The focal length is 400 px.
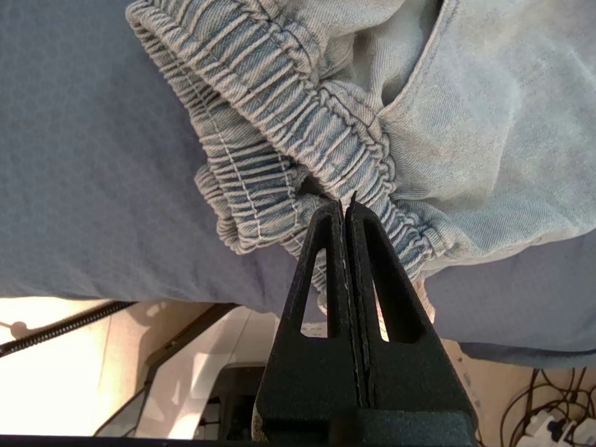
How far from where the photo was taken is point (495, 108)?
250 mm

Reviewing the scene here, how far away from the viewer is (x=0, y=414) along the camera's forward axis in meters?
0.74

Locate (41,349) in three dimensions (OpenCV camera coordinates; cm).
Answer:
(-47.8, 23.5, 75.7)

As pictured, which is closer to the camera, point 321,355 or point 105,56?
point 321,355

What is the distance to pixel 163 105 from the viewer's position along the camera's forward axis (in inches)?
9.46

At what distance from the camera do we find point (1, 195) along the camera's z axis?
0.23 meters

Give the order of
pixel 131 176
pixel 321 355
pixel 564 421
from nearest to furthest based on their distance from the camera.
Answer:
pixel 321 355, pixel 131 176, pixel 564 421

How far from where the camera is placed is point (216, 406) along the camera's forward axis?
2.134 ft

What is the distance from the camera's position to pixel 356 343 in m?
0.08

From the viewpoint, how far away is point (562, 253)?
354 millimetres

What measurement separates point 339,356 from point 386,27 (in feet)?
0.63

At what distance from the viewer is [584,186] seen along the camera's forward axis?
0.28 m

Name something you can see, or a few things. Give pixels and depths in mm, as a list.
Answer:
- gathered waistband [283,143]: 189 mm

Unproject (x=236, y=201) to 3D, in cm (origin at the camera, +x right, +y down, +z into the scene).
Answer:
(-3.1, -1.1, 20.5)

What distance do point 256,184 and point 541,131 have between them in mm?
206

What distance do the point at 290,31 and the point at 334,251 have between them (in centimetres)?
11.9

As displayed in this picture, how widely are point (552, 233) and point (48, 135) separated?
1.031 feet
